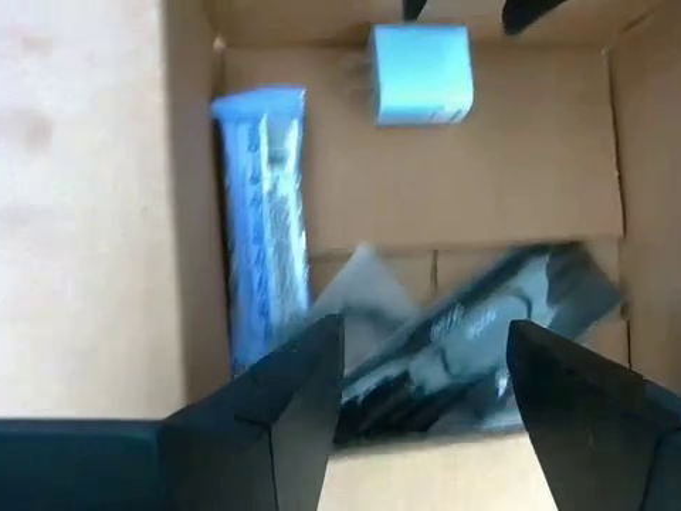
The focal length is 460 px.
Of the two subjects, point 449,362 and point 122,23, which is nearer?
point 122,23

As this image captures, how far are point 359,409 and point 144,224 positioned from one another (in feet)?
0.44

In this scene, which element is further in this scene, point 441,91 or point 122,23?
point 441,91

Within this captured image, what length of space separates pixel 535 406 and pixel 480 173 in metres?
0.18

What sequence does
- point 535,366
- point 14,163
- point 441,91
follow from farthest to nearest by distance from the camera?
1. point 441,91
2. point 14,163
3. point 535,366

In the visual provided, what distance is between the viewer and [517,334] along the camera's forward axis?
9.0 centimetres

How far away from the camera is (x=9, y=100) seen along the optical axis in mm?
148

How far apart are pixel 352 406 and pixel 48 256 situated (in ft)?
0.47

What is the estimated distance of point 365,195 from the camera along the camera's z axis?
236mm

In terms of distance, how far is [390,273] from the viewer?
231 millimetres

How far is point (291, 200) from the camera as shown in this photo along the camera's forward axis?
20.9 cm

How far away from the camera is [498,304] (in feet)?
0.75

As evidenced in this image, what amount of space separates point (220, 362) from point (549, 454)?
13.0 cm

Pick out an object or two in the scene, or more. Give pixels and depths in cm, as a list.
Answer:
- blue snack bar wrapper [264,213]: 20.6 cm
- pale blue wall charger [422,74]: 20.8 cm

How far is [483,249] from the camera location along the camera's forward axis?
0.784 feet

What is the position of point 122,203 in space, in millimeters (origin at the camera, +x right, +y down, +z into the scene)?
(-66, -16, 145)

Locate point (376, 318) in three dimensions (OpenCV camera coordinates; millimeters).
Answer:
(18, 31, 225)

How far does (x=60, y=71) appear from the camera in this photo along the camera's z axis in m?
0.15
